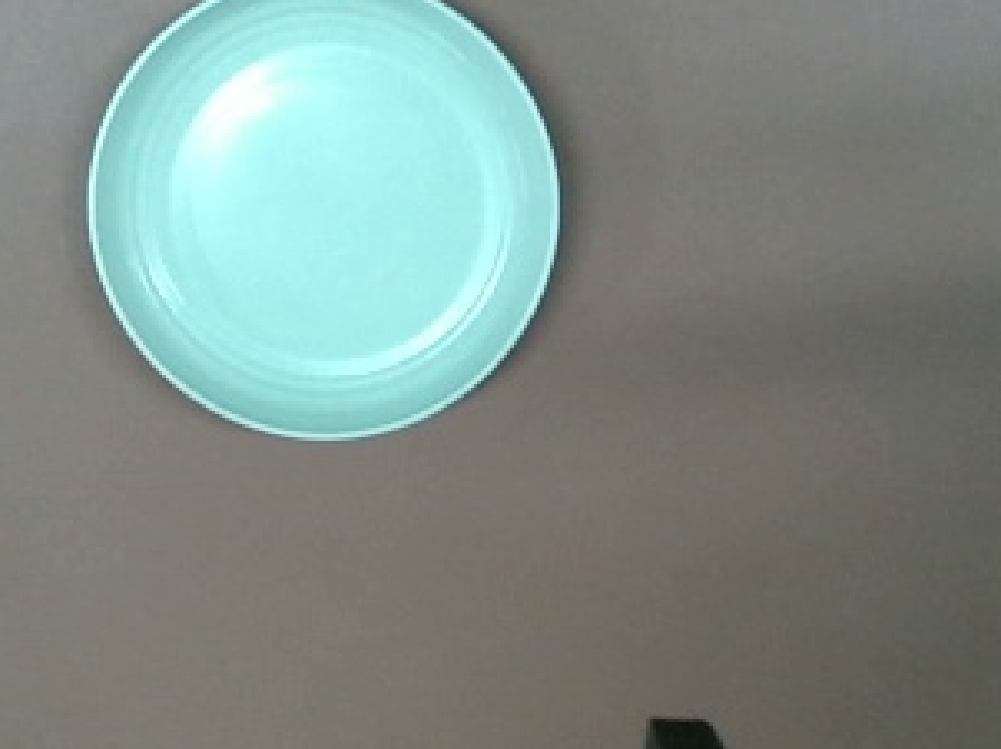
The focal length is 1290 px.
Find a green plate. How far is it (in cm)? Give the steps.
Pixel: (323, 200)
Opposite edges: (87, 205), (561, 205)
Size in the image = 561 - 87 = 474 px
True size ≈ 20.1 cm
Distance = focal length × true size / size in the image = 1290 × 20.1 / 474 = 54.7 cm
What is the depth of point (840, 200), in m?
0.560
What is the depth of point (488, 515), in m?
0.594
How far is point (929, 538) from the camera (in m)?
0.588
